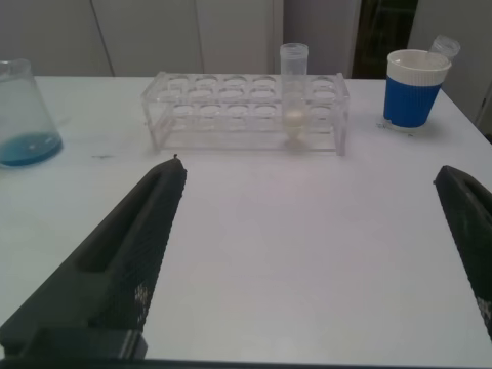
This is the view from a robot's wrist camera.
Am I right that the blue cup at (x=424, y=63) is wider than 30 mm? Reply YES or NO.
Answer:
YES
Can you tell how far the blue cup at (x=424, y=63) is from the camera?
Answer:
around 42.4 cm
